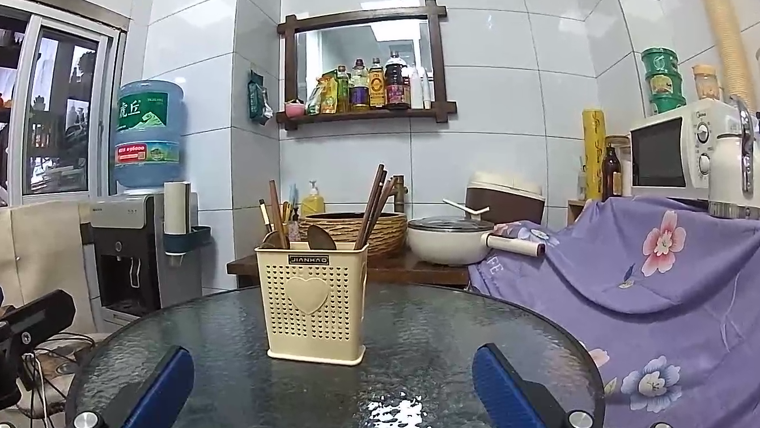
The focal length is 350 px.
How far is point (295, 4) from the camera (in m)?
1.43
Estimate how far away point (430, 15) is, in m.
1.23
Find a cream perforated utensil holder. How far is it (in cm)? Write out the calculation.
Position in the image: (311, 290)
Edges: (262, 302), (363, 304)
Span in pixels = √((363 - 262)² + (304 - 302)²) = 101 px
Real span ≈ 13.5 cm
Distance = focal length × real span / span in pixels = 350 × 13.5 / 101 = 46.8 cm
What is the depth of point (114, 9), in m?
1.01
